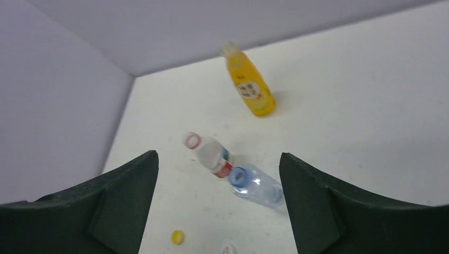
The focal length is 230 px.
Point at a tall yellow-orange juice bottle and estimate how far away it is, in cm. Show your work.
Pixel: (251, 87)
Endpoints: (235, 86), (258, 71)
Apparent span = √((258 − 235)² + (86 − 71)²) = 27 px
Actual span ≈ 5.7 cm
Depth = focal length × actual span / apparent span = 230 × 5.7 / 27 = 48.6 cm
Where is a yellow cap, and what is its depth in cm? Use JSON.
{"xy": [178, 234], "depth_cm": 55.3}
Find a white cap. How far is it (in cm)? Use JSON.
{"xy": [190, 138], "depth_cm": 44.5}
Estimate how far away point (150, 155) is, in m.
0.13
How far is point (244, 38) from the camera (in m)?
0.68
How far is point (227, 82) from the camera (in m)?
0.69
